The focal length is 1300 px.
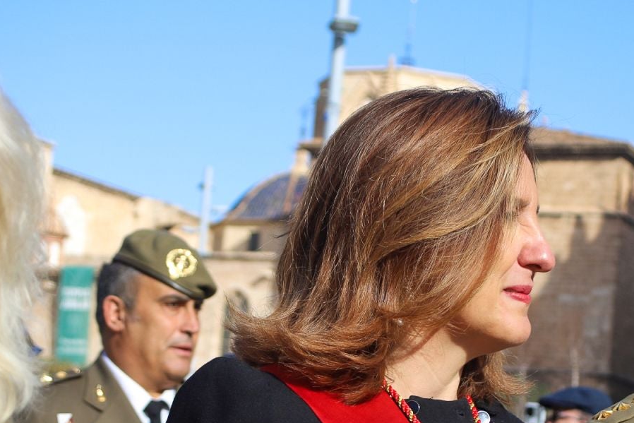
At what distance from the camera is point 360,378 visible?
2.75m

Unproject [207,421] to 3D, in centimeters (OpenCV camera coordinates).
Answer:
(-22, 43, 264)

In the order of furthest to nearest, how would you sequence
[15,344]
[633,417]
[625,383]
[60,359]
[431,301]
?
[625,383] → [60,359] → [633,417] → [431,301] → [15,344]

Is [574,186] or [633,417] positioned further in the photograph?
[574,186]

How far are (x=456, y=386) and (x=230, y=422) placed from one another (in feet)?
2.08

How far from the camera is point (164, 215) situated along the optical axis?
70.7 metres

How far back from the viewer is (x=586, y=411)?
9.52m

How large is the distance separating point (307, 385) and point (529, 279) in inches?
23.8

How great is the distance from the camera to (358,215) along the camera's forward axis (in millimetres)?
2839

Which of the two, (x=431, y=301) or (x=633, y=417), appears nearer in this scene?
(x=431, y=301)

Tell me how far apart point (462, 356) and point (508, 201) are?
373 millimetres

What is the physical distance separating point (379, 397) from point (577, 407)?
7002 mm

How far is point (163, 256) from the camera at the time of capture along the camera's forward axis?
6.40m

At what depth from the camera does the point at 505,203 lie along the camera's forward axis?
9.48 feet

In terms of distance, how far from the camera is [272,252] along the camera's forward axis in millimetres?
49365

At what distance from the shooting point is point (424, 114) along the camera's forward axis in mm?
2912

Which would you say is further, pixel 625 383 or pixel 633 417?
pixel 625 383

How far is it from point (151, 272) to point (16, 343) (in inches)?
161

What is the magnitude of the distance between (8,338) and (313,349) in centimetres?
70

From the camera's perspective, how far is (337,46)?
49.7 feet

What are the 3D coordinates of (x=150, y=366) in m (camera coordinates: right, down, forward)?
(-0.77, 0.72, 6.06)

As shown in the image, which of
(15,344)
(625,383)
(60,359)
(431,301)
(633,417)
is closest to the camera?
(15,344)

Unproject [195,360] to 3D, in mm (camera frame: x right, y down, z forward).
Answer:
(-4855, 5986, 52400)
